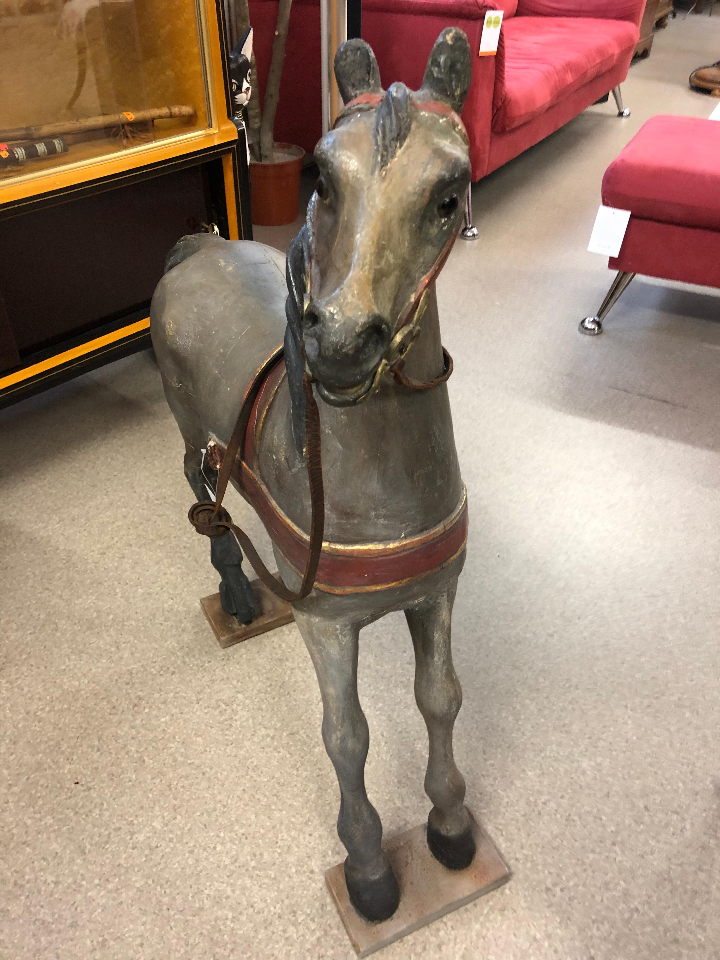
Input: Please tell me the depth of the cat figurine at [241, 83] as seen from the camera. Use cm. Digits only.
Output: 193
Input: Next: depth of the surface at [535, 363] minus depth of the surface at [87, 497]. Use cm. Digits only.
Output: 44
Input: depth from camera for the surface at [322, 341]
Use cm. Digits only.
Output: 75
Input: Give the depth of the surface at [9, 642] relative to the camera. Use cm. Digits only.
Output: 152
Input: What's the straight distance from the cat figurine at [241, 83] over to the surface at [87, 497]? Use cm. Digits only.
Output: 83
